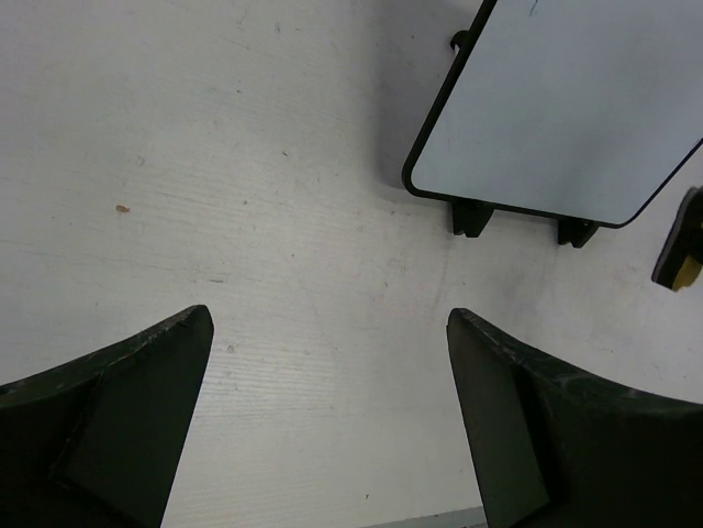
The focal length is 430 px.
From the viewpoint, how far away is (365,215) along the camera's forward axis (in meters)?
0.32

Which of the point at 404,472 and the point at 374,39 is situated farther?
the point at 404,472

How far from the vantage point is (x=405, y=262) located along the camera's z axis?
340 millimetres

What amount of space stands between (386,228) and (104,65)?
0.21m

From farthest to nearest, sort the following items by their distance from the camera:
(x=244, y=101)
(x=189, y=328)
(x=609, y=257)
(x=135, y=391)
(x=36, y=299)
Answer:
(x=609, y=257)
(x=244, y=101)
(x=36, y=299)
(x=189, y=328)
(x=135, y=391)

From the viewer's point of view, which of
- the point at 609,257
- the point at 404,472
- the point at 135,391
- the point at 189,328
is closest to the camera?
the point at 135,391

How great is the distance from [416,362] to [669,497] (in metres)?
0.30

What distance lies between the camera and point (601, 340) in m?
0.48

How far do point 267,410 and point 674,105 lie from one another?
0.40 meters

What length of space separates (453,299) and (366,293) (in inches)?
3.45

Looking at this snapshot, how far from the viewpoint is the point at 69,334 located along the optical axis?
0.23 m

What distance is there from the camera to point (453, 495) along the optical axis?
378 millimetres

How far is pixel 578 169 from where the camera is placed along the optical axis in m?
0.36

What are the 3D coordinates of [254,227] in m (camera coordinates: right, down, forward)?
(-0.058, -0.026, 0.279)

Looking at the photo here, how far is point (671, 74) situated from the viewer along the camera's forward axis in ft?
1.05

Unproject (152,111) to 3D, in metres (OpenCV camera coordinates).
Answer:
(-0.110, -0.090, 0.247)

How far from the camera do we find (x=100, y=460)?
84 millimetres

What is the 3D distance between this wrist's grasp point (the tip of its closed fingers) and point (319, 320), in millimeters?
158

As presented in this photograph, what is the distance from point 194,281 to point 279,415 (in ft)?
0.35

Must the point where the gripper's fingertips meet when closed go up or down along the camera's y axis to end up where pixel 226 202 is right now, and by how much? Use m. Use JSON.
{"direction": "up", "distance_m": 0.058}

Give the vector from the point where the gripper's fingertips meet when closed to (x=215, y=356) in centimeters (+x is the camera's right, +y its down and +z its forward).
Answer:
(-7.5, 3.9, 12.2)

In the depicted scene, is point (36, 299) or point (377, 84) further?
point (377, 84)

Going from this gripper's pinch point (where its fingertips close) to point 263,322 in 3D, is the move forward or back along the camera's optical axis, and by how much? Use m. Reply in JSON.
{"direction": "forward", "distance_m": 0.136}

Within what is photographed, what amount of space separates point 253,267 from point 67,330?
109 mm

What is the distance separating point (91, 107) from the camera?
0.23 meters

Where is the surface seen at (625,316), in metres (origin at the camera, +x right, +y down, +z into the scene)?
(0.330, 0.056, 0.500)

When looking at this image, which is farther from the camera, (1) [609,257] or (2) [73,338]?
(1) [609,257]
